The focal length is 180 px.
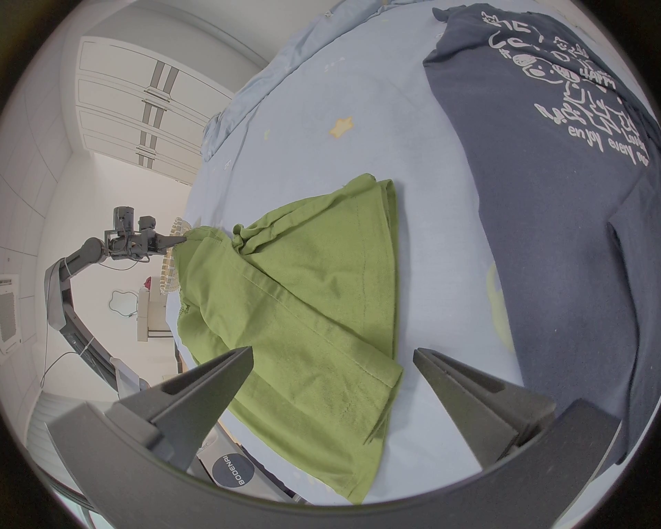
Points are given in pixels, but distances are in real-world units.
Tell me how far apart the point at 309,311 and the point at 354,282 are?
48mm

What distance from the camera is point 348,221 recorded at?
0.13 metres

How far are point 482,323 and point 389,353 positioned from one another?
2.28 inches

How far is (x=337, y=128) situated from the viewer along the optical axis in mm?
180

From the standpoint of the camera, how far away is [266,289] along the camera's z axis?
0.546 feet

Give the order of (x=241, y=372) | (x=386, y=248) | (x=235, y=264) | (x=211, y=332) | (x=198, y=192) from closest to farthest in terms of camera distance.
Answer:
(x=241, y=372) → (x=386, y=248) → (x=235, y=264) → (x=211, y=332) → (x=198, y=192)

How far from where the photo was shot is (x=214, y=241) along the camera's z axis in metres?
0.27

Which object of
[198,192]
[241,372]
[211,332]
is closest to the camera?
[241,372]

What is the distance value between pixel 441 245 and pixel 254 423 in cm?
25.3

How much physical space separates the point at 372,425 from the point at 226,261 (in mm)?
225

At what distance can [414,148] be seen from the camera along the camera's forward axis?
11.9cm

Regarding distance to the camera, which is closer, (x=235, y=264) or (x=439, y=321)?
(x=439, y=321)

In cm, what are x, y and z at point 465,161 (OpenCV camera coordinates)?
(9.4, -7.1, 9.4)

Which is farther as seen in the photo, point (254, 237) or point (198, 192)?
point (198, 192)

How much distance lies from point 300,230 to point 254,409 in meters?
0.20

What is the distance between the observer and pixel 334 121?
0.19m

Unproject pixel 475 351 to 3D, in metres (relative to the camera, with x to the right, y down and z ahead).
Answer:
(0.081, 0.048, 0.076)

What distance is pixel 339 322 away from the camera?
0.13m

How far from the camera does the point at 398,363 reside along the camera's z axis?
99mm

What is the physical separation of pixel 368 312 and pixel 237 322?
139 mm

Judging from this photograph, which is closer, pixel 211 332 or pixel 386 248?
pixel 386 248

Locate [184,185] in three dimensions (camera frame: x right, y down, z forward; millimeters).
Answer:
(-2056, -1118, 1951)

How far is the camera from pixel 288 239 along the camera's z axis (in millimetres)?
173
